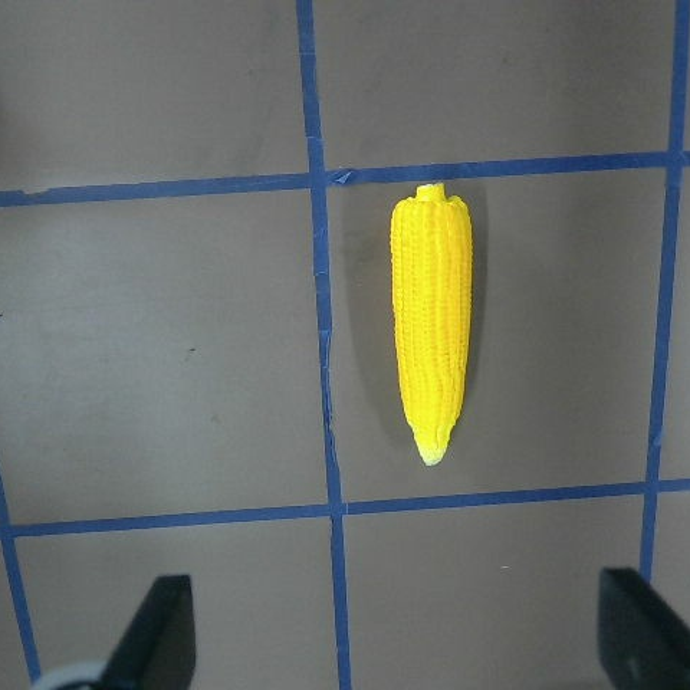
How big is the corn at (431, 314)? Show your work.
True size ≈ 18.6 cm
Edges: (431, 184), (431, 465)
Size in the image = 465 − 184 = 281 px
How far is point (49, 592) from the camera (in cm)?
50.2
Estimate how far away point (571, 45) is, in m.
0.417
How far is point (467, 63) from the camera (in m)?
0.418
